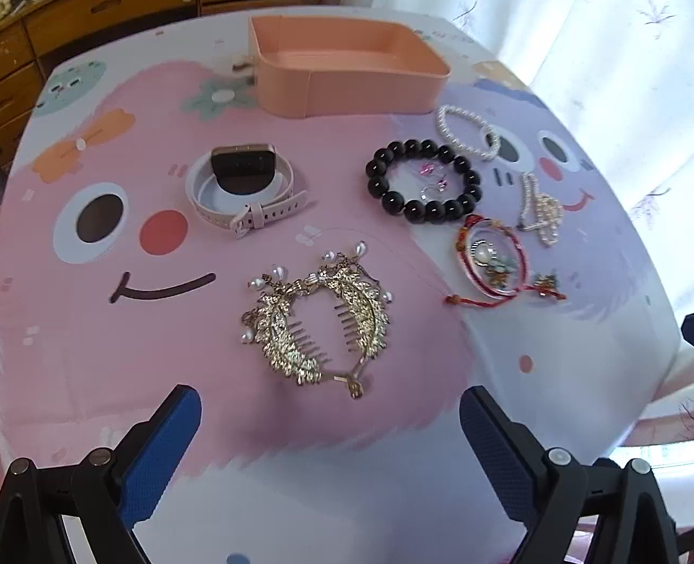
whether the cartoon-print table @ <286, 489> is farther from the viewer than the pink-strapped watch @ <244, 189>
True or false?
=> false
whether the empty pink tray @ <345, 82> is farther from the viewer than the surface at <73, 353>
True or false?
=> true
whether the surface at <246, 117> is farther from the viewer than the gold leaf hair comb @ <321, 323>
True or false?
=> true
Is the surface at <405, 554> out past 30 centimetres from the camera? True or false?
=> false
